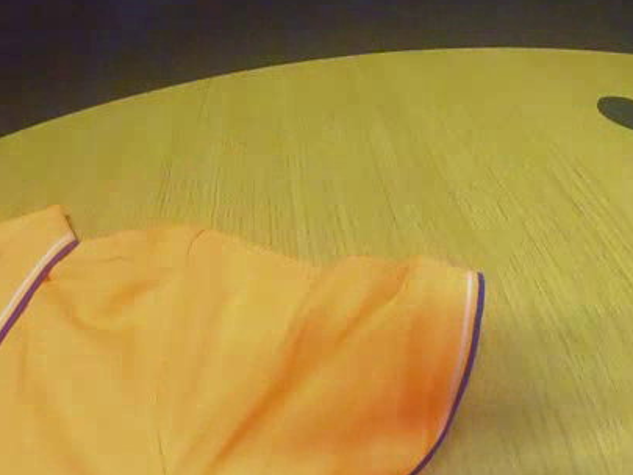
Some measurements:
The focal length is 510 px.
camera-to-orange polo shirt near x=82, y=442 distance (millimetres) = 169
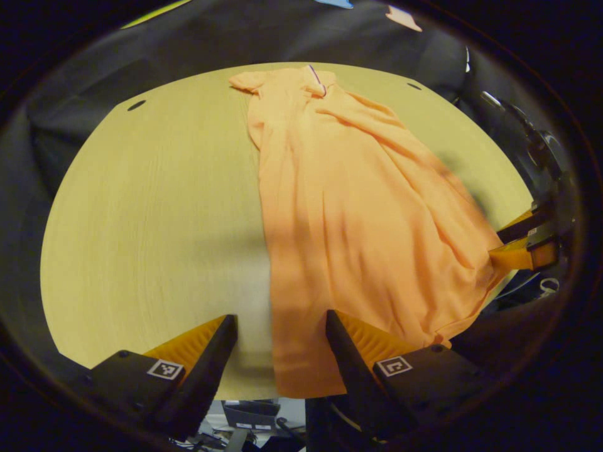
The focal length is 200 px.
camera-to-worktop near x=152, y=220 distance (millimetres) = 160
